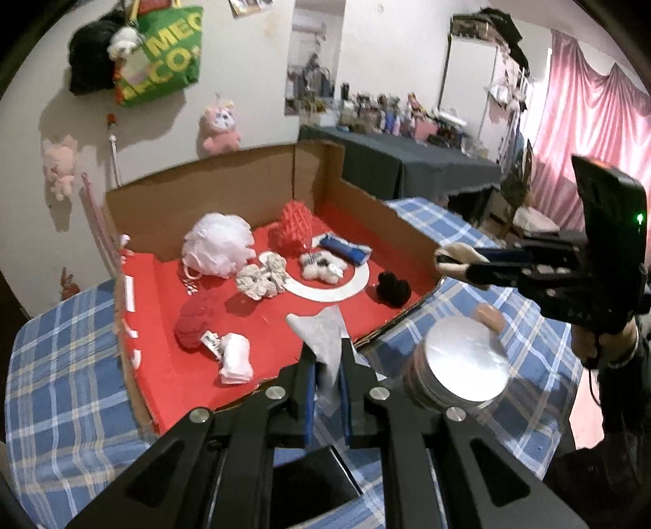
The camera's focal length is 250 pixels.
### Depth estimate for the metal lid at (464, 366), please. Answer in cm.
11.0 cm

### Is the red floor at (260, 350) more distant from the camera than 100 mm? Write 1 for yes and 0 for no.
1

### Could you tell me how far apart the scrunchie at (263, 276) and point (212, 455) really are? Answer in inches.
8.7 in

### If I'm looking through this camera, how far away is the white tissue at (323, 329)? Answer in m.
0.114 m

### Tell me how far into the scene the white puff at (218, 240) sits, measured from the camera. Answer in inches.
10.6 in

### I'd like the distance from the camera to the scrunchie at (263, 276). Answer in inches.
10.5 in

